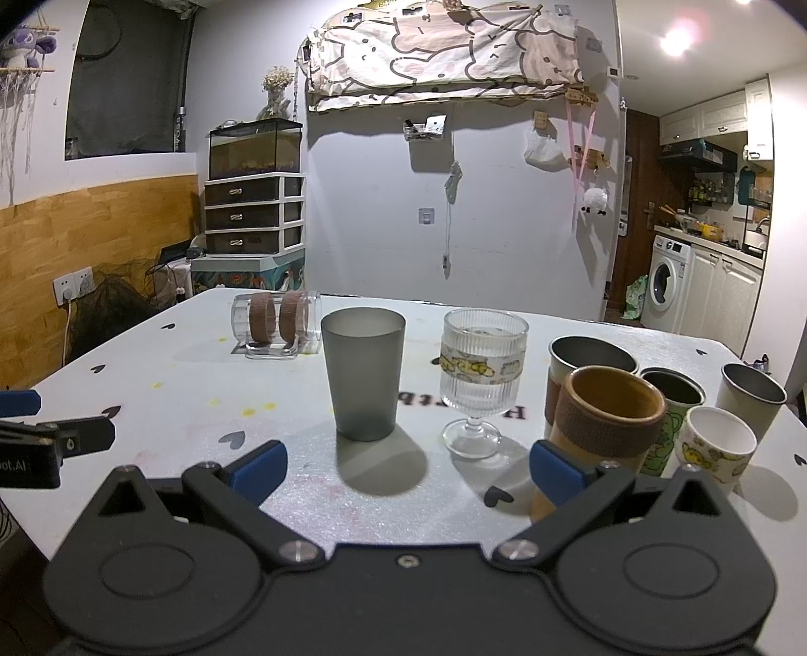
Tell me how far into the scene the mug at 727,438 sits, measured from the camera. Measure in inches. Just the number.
8.0
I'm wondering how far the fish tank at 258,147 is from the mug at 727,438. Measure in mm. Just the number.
1348
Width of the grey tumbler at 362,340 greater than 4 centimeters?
yes
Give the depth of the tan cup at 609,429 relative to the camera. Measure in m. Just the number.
0.183
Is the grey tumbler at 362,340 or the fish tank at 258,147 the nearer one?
grey tumbler
